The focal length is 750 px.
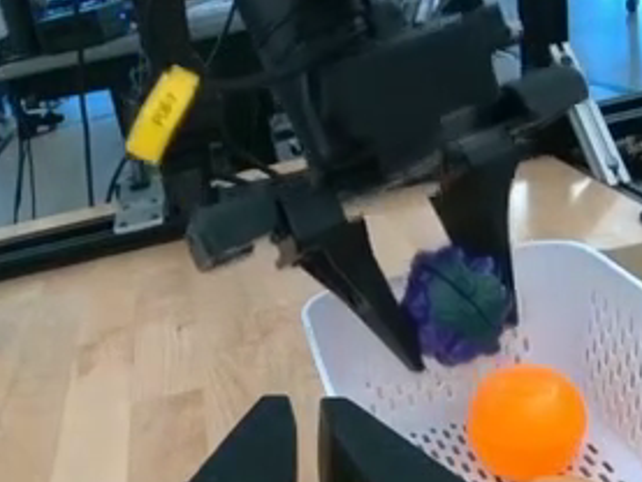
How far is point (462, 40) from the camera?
282 millimetres

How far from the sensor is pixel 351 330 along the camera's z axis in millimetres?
389

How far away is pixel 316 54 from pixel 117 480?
25.6cm

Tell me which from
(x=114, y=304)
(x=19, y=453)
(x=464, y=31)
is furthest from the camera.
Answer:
(x=114, y=304)

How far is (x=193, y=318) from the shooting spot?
1.890ft

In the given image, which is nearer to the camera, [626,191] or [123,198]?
[626,191]

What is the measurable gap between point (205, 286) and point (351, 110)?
36.9cm

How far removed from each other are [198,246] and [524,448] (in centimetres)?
15.5

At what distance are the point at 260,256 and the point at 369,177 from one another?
35.7 cm

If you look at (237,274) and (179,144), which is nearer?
(237,274)

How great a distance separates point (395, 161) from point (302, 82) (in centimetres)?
5.3

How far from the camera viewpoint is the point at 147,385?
49.5cm

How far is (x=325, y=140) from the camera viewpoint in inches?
12.28

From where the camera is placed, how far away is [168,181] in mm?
755

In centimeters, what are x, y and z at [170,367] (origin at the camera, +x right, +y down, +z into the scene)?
(-10.6, 8.8, 51.3)

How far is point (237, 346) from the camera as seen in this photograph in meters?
0.53

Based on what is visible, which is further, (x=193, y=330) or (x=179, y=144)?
(x=179, y=144)

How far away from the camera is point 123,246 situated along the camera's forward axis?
2.401 ft

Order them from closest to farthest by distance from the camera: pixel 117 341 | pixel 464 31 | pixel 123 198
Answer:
pixel 464 31, pixel 117 341, pixel 123 198

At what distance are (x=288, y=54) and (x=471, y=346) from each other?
0.14m

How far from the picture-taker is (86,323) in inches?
23.48

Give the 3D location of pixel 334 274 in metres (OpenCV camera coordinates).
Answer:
(0.005, 0.015, 0.319)

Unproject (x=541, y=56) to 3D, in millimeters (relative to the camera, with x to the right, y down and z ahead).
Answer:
(208, -175, 764)
